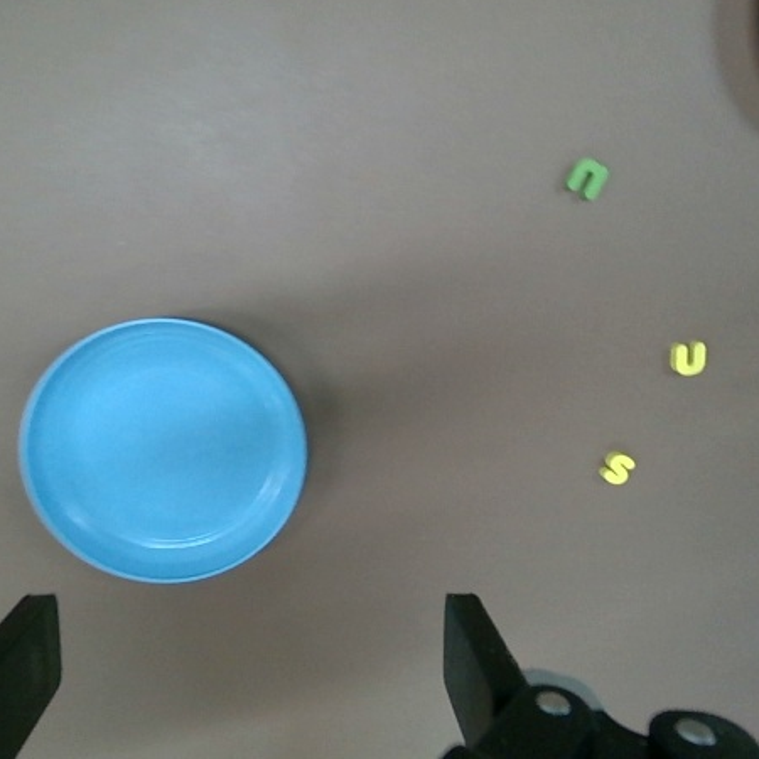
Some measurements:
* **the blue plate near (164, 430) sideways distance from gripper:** 0.085 meters to the left.
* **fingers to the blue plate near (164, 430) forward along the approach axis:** 0.311 meters.
